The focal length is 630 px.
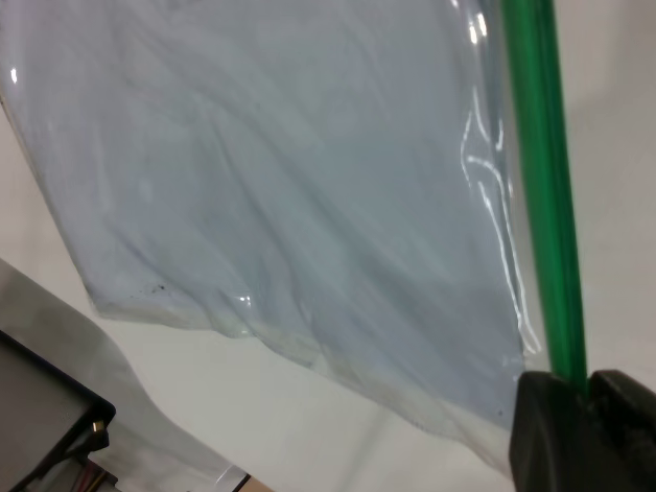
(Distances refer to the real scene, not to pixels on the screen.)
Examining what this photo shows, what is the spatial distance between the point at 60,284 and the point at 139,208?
0.200 ft

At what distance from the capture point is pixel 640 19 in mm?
201

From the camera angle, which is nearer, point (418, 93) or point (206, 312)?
point (418, 93)

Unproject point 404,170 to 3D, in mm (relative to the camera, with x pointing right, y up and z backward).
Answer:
(28, 28, -235)

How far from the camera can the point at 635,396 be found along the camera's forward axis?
0.112 meters

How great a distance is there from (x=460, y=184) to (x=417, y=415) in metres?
0.107

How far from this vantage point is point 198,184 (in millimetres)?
254

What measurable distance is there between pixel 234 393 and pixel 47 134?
13.9 cm

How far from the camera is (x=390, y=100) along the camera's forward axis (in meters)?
0.226

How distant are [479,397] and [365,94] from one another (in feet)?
0.428

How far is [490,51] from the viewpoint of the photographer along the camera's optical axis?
210mm

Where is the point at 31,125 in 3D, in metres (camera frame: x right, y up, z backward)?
(-0.120, 0.049, -0.259)

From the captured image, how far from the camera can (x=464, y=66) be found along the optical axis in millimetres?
215

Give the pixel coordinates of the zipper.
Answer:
(543, 185)

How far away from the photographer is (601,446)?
98 mm

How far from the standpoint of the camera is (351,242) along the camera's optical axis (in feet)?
0.823

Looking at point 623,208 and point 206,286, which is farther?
point 206,286
